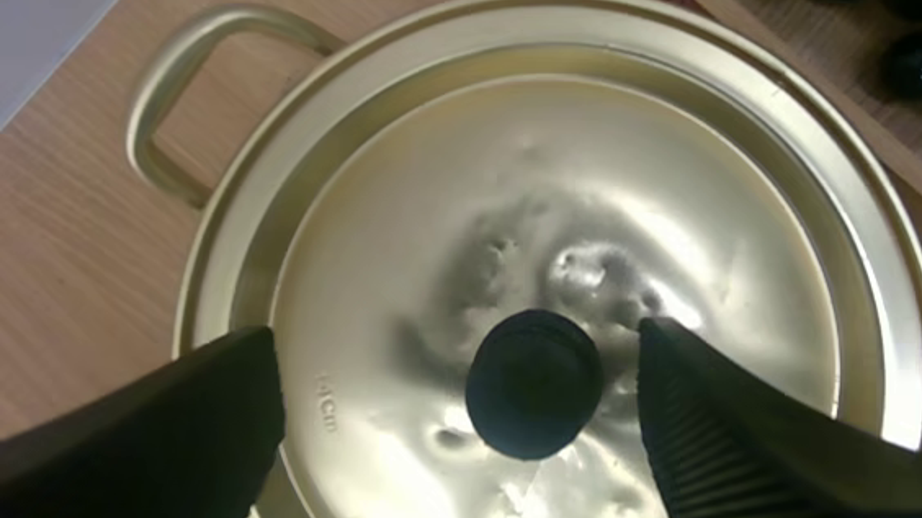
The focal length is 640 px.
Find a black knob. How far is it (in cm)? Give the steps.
Position in the image: (533, 383)
Opposite edges: (500, 451), (566, 319)
Size in pixels = √((566 − 500)² + (451 − 319)²) = 148 px
Actual size ≈ 2.8 cm
Distance = focal length × actual size / size in pixels = 640 × 2.8 / 148 = 12.1 cm
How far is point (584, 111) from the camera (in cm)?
14.7
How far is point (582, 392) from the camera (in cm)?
11.8
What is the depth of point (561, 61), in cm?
14.6
